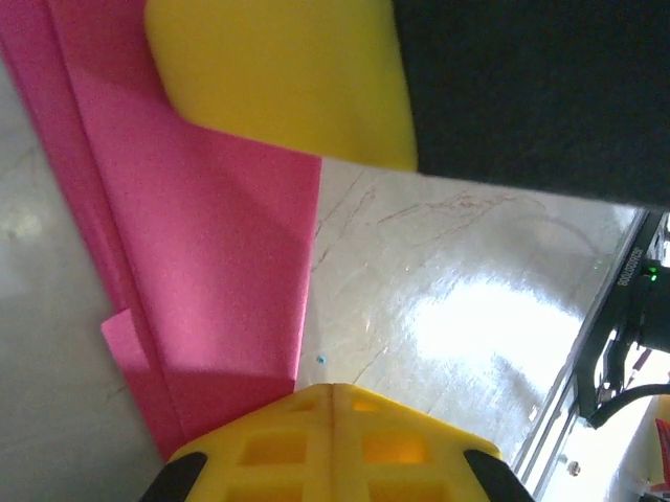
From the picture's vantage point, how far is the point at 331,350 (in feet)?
0.314

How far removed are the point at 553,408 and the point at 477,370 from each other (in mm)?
118

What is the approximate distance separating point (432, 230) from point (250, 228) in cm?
6.2

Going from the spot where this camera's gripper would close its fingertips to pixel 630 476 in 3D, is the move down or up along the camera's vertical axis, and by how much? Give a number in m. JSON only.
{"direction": "down", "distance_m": 0.237}

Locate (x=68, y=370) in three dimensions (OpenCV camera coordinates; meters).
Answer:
(-0.037, 0.017, 0.058)

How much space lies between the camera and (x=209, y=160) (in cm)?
6.6

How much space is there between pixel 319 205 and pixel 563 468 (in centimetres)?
28.0

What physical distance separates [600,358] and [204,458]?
27.4cm

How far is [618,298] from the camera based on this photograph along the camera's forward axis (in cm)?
28.3

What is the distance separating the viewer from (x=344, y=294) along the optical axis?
96mm

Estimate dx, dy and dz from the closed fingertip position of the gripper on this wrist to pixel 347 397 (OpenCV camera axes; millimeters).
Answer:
(3, -6, -10)

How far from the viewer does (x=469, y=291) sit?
5.47 inches

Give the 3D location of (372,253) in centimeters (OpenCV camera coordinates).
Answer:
(1.0, 0.0, 10.0)

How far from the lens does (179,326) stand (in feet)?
0.220

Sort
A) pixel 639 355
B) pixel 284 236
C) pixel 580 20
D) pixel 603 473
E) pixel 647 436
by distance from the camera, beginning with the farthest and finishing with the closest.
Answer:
pixel 647 436 > pixel 603 473 > pixel 639 355 > pixel 284 236 > pixel 580 20

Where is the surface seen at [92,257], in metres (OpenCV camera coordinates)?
(-0.034, 0.001, 0.058)

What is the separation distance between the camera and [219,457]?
63 millimetres

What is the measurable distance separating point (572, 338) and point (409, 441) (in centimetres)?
21.0

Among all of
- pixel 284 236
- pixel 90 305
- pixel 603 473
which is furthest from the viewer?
pixel 603 473

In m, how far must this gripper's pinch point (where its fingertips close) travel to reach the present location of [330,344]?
0.014

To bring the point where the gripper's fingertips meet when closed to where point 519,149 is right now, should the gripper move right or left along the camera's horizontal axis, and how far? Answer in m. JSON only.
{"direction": "right", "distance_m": 0.017}

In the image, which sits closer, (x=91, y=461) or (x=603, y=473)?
(x=91, y=461)

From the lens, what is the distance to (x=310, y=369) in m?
0.092

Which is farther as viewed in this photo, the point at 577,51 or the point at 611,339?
the point at 611,339

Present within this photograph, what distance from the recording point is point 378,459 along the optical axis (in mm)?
73

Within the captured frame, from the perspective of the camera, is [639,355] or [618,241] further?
[639,355]
